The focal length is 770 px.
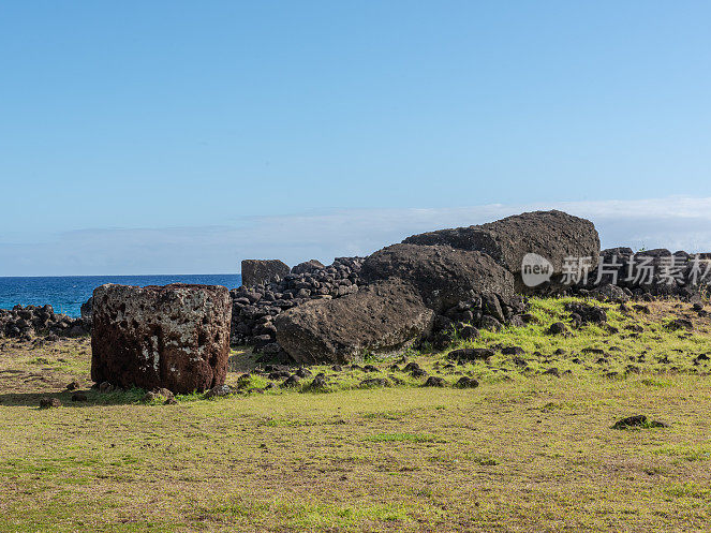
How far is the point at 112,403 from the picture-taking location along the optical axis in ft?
42.7

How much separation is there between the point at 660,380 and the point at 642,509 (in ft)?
27.6

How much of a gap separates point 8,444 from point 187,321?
4.16 metres

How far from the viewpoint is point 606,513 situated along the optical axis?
272 inches

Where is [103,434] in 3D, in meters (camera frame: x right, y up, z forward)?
(-3.46, -2.31, 10.45)

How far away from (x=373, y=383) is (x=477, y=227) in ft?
29.3

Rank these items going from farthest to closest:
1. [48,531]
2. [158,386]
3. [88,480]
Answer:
[158,386]
[88,480]
[48,531]

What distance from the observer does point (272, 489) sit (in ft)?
25.2

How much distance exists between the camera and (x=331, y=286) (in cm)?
2339

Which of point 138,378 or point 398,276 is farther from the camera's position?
point 398,276

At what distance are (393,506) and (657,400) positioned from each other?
24.4ft

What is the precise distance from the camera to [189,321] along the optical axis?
13.4 metres

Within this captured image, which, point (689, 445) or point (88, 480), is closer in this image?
point (88, 480)

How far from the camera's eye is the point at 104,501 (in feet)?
23.8

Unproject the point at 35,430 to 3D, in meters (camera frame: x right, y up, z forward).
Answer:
(-4.52, -2.32, 10.74)

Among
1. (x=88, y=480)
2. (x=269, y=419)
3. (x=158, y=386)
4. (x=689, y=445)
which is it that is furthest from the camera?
(x=158, y=386)

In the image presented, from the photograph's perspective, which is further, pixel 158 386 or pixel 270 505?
pixel 158 386

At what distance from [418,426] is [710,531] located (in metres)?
4.85

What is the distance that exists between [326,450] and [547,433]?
10.0 feet

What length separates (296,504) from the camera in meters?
7.10

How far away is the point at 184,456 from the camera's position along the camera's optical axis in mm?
9133

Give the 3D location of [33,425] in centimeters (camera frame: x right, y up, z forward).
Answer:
(-471, -232, 1112)

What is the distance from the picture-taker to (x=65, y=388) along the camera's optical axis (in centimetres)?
1498
